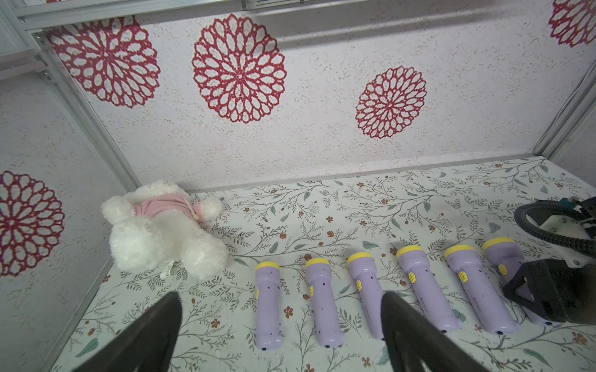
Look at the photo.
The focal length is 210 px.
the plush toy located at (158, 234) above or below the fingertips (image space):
above
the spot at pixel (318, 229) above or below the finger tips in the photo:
above
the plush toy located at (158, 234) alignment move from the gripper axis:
189 millimeters left, 119 millimeters down
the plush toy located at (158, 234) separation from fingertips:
292 millimeters
